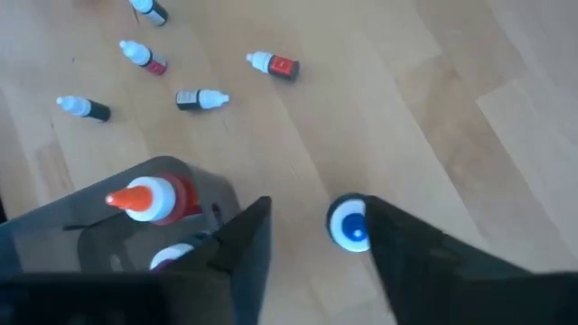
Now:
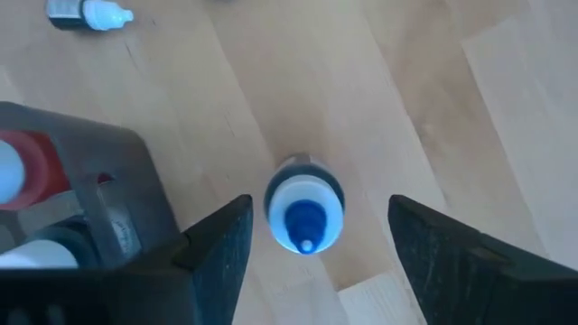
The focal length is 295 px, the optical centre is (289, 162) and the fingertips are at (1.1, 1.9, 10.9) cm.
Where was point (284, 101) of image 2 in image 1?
[336, 151]
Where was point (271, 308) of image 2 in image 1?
out of view
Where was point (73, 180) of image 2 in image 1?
[203, 207]
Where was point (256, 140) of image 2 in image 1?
[315, 180]
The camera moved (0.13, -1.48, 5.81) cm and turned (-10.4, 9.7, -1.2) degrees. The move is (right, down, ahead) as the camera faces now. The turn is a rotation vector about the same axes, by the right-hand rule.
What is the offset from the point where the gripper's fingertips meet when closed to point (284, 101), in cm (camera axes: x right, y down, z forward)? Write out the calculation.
Match in image 1: (336, 151)
Lens distortion: small
Without the rotation = (336, 151) rotated by (10.4, -9.7, 1.2) degrees = (287, 97)
Parallax in y = 97 - 101 = -4 px, too small to triangulate
Depth ≈ 19.6 cm
Right of the camera = (x - centre x) × depth / focal length = (284 - 289) × 19.6 / 295 = -0.3 cm
Down from the camera = (y - centre y) × depth / focal length = (101 - 162) × 19.6 / 295 = -4.1 cm
From the fingertips = (right, down, depth) - fingertips = (-0.3, -4.1, 19.6) - (1.1, 1.9, 10.9) = (-1.4, -6.0, 8.7) cm
Is that point where the fingertips would close? no
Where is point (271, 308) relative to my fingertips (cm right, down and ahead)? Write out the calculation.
Match in image 1: out of view, so can't triangulate
Depth ≈ 20.9 cm
Right of the camera = (x - centre x) × depth / focal length = (271 - 289) × 20.9 / 295 = -1.3 cm
Down from the camera = (y - centre y) × depth / focal length = (308 - 162) × 20.9 / 295 = 10.3 cm
From the fingertips = (right, down, depth) - fingertips = (-1.3, 10.3, 20.9) - (1.1, 1.9, 10.9) = (-2.4, 8.4, 10.0) cm
Is that point where the fingertips would close? no
